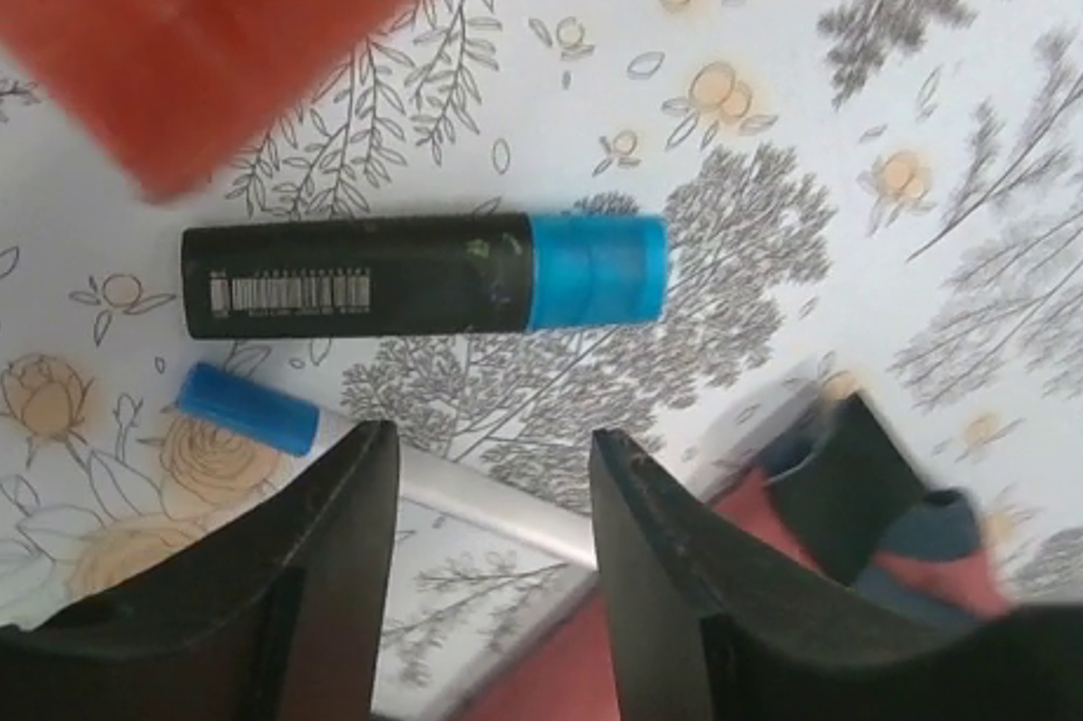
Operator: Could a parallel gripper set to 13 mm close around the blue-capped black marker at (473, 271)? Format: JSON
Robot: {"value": false}
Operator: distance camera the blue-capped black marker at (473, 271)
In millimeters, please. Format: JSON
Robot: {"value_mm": 197}
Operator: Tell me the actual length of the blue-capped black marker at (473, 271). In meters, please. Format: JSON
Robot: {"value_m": 0.104}
